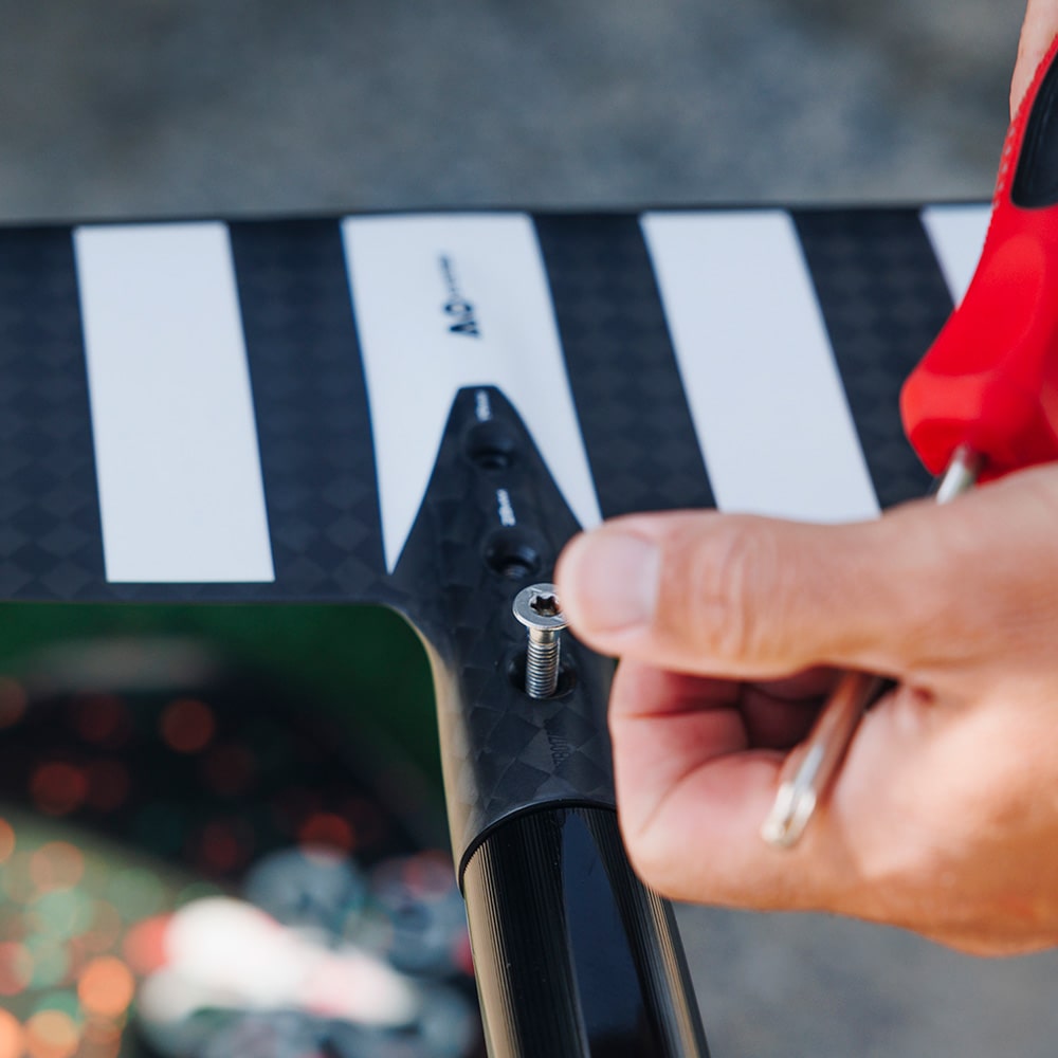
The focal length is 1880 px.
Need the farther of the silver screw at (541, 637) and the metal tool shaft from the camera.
the silver screw
